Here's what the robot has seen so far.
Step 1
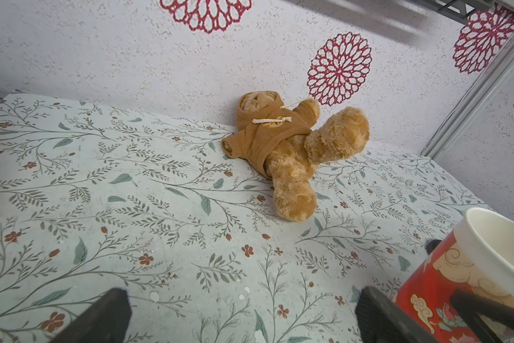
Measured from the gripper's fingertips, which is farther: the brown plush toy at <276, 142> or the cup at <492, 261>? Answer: brown plush toy
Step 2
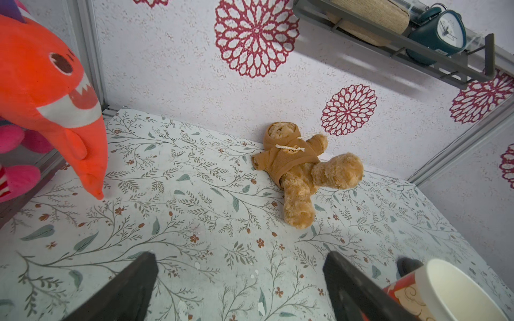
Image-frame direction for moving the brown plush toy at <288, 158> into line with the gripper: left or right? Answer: left
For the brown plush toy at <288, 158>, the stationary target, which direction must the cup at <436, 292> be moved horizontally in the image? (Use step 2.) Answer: left
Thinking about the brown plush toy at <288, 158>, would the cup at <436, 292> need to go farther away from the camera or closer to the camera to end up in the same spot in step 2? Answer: farther
